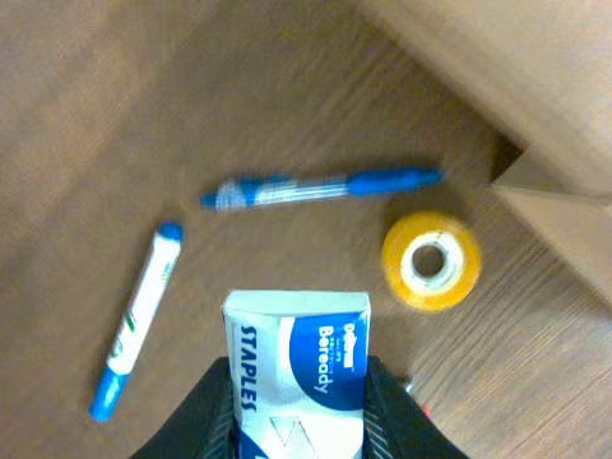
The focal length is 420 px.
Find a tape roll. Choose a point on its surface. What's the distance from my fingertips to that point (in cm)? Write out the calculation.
Where the fingertips would meet: pixel (298, 376), depth ≈ 9.5 cm
Tape roll: pixel (434, 292), depth ≈ 24.2 cm
Ahead = object depth − fingertip depth = 24.2 − 9.5 = 14.7 cm
Right of the fingertips ≈ 7.8 cm
Down from the fingertips ≈ 0.3 cm
Straight-line distance = √(ahead² + right² + down²) = √(14.7² + 7.8² + 0.3²) = 16.6 cm
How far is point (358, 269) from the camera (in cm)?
26.0
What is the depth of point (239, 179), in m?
0.252
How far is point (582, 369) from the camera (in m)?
0.269
